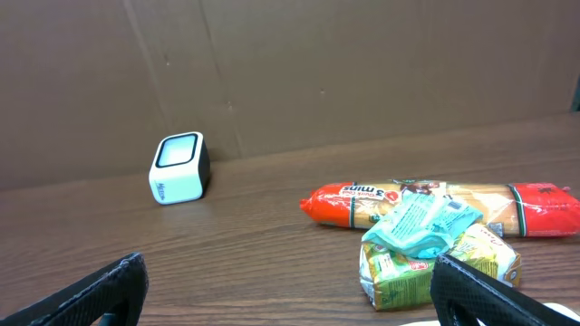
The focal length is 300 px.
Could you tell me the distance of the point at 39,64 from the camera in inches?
23.91

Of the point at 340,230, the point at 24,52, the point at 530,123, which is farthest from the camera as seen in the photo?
the point at 24,52

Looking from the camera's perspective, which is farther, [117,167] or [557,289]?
[117,167]

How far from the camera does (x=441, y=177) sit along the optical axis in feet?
1.480

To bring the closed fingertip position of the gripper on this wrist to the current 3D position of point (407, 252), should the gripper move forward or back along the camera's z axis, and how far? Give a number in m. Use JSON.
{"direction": "forward", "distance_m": 0.168}

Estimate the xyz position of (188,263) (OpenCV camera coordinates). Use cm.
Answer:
(-12.8, 13.3, 38.0)

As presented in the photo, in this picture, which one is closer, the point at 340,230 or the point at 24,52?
the point at 340,230

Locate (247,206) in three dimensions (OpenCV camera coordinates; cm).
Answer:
(-6.4, 7.2, 47.9)

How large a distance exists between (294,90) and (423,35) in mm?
258

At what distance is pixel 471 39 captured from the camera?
0.528m

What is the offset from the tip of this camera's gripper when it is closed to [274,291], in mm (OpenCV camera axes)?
(-14, 105, 222)

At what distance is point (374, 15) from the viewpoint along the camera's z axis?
52.5 cm

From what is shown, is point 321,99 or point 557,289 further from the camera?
point 321,99

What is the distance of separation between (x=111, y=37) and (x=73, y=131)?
246 mm

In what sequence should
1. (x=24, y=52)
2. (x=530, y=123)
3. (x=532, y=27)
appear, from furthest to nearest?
(x=24, y=52) → (x=530, y=123) → (x=532, y=27)

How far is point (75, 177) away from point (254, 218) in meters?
0.548

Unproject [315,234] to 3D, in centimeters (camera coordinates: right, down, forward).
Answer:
(3.8, 9.6, 38.9)

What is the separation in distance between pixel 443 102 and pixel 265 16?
38.5 cm

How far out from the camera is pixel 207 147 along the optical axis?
664mm

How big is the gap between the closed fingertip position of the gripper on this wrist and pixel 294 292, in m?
0.239

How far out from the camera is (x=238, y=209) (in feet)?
1.559

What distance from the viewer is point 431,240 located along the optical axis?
26.2cm

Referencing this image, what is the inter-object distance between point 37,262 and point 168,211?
19.6cm

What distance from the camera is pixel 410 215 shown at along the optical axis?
0.925 feet

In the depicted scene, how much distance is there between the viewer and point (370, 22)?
0.530 m

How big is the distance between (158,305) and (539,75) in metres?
0.732

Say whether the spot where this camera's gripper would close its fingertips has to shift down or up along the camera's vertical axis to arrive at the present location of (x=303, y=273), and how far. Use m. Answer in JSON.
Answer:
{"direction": "down", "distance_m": 0.091}
